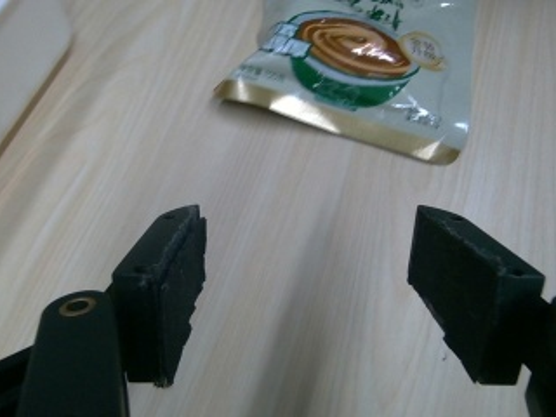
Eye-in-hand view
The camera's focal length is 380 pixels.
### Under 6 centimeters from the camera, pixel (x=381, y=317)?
No.

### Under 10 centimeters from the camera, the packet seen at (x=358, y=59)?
No.

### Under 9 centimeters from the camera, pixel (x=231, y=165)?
No.

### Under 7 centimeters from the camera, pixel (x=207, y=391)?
No.

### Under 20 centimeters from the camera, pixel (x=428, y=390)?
Yes.

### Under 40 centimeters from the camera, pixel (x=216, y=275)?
Yes.

